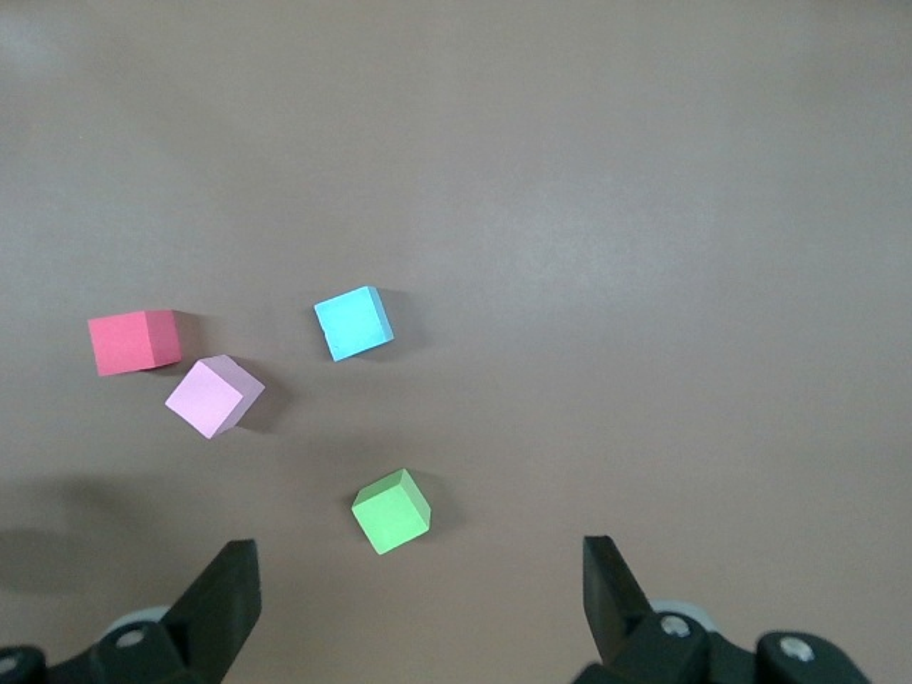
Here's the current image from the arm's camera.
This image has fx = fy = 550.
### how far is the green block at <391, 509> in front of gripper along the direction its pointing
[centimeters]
39.4 centimeters

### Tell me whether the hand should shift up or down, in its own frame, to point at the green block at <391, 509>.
down

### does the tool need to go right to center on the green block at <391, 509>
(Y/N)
N

